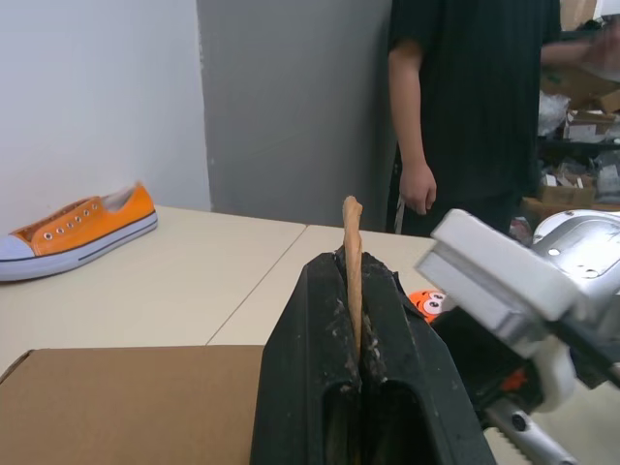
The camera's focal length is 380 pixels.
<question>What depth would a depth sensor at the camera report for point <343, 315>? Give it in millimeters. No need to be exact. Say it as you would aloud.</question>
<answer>sixty-six millimetres</answer>
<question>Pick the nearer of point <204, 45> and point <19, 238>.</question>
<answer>point <19, 238></answer>
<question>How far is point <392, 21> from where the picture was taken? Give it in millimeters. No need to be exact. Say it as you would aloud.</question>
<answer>eight hundred twenty-nine millimetres</answer>
